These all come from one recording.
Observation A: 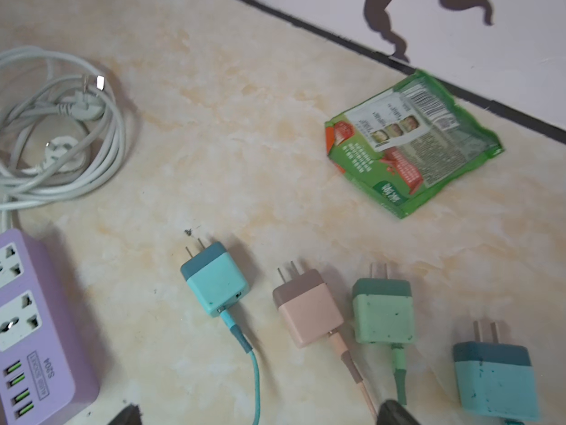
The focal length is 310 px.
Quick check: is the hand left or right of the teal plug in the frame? left
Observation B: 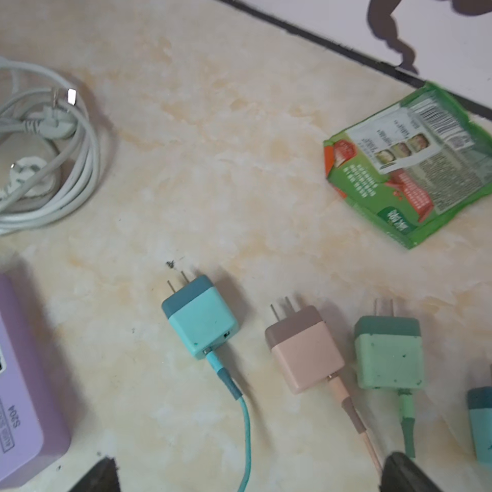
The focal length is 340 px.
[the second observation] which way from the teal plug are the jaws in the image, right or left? left
